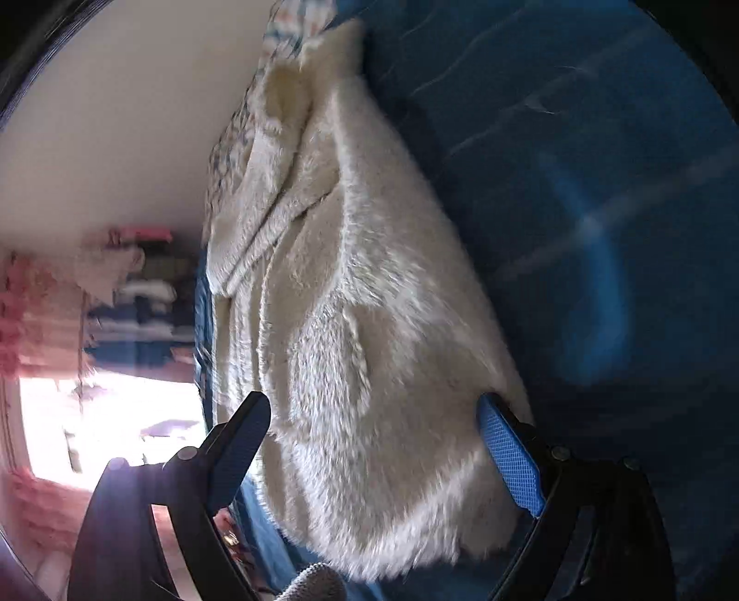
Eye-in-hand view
the spot at (483, 395) camera range - 10.8 centimeters
the blue striped bedsheet located at (600, 208) depth value - 8.2 centimeters
farther of the spot at (472, 202) and the spot at (550, 217) - the spot at (472, 202)
the blue striped bedsheet located at (600, 208) to the spot at (453, 398) dist - 10.8 centimeters
the spot at (396, 555) observed depth - 11.4 centimeters
